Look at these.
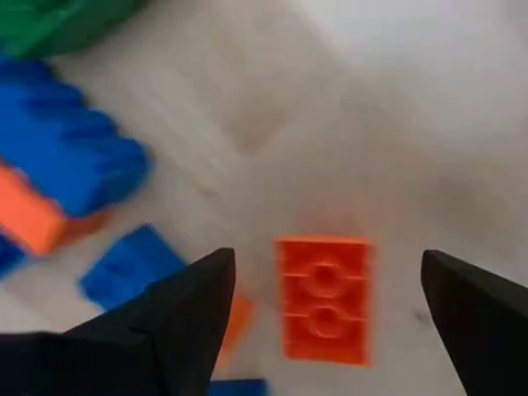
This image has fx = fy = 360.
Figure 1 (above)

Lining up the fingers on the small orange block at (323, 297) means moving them 0 centimeters to the left and 2 centimeters down.
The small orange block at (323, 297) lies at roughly 12 centimeters from the camera.
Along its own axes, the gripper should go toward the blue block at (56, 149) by 9 centimeters to the left and 3 centimeters up.
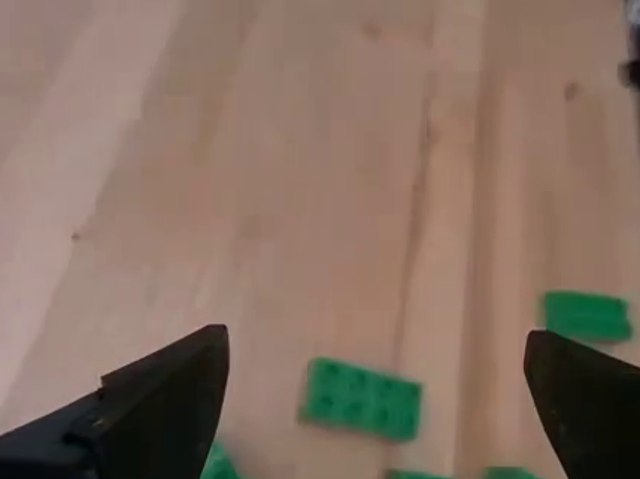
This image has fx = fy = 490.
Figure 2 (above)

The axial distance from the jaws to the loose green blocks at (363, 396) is 12 centimeters.
